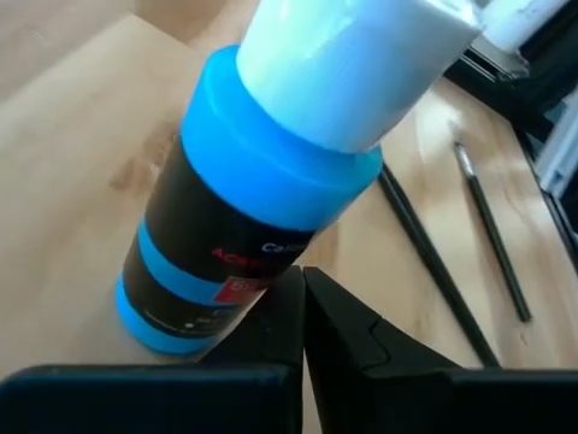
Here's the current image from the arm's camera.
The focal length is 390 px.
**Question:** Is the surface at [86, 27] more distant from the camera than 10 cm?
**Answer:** yes

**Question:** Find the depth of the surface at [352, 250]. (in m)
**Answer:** about 0.167 m

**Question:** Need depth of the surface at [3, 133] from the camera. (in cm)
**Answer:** about 11.3 cm

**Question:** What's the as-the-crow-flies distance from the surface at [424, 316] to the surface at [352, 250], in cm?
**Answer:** about 4.1 cm

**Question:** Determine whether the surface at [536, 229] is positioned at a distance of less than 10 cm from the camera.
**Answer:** no

